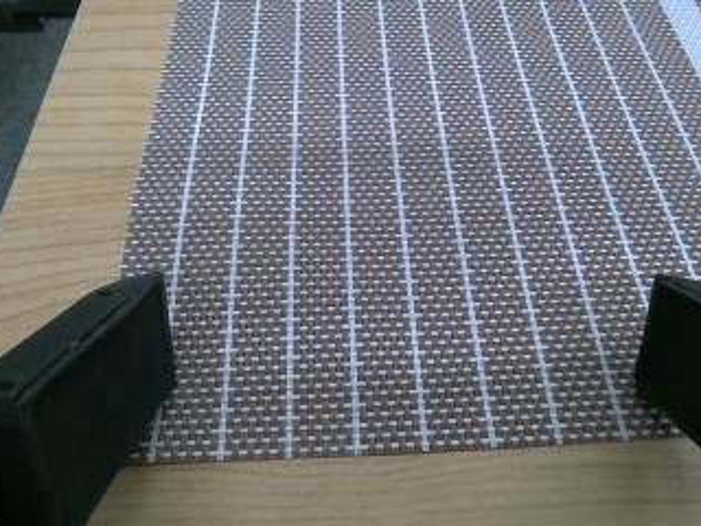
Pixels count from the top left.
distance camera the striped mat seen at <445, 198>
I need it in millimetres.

Estimated at 115 millimetres.

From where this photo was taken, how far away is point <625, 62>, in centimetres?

I'd say 13.5 centimetres.

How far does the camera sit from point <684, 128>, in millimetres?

123 millimetres, roughly.

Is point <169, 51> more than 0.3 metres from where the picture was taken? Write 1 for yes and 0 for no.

0

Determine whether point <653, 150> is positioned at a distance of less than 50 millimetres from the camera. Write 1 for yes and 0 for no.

0

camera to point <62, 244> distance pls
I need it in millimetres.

Around 113 millimetres.

